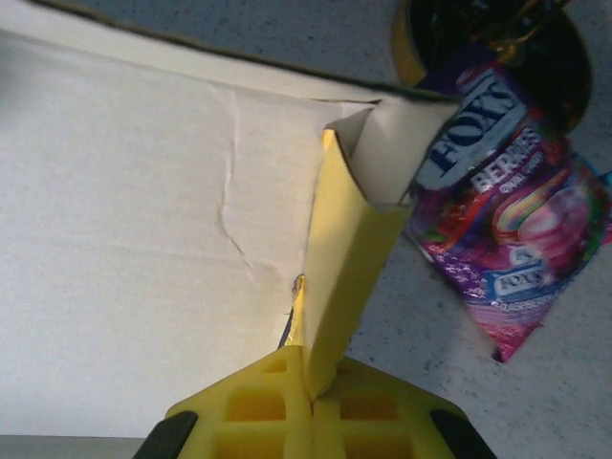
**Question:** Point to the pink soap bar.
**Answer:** pink soap bar not found

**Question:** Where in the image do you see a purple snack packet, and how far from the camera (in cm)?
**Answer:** x=516, y=230, 21 centimeters

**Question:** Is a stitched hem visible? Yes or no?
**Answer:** no

